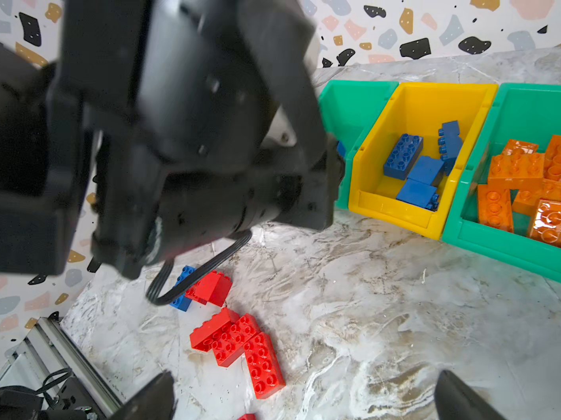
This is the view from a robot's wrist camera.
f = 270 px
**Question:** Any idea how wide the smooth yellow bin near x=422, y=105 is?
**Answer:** 121mm

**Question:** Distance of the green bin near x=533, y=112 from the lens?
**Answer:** 303mm

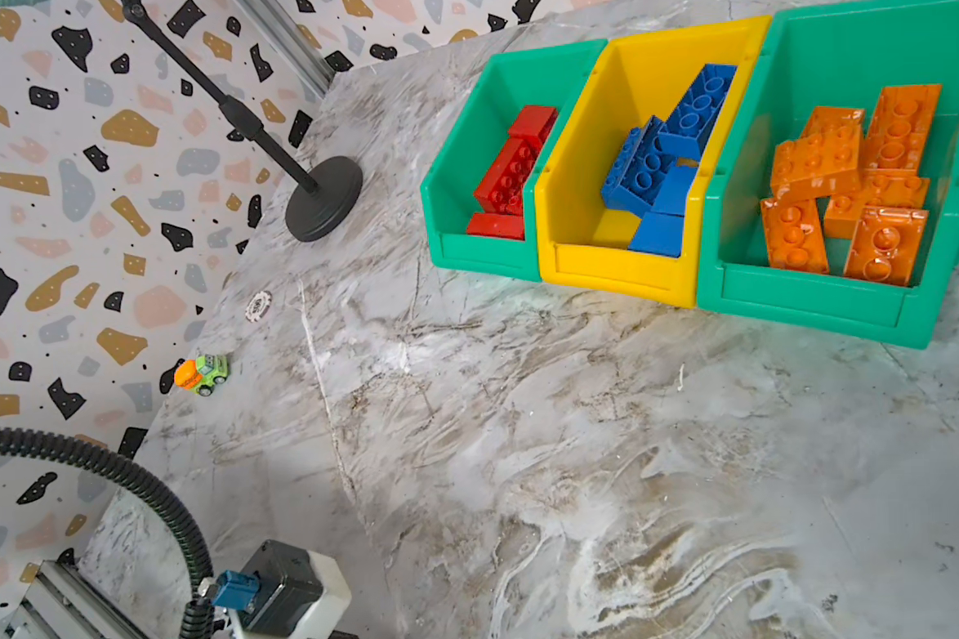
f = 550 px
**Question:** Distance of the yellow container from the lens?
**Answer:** 427mm

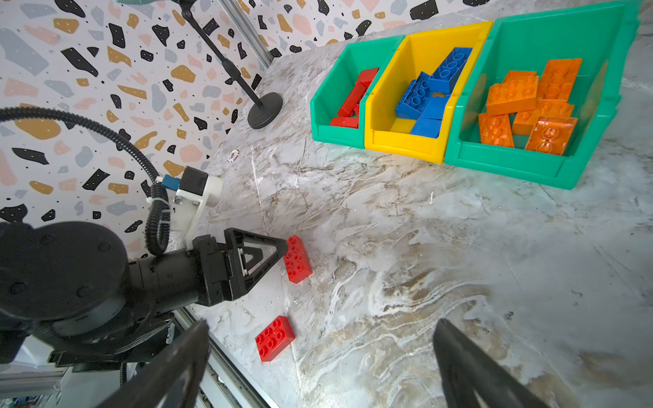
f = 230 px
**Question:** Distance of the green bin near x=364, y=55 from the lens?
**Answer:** 435mm

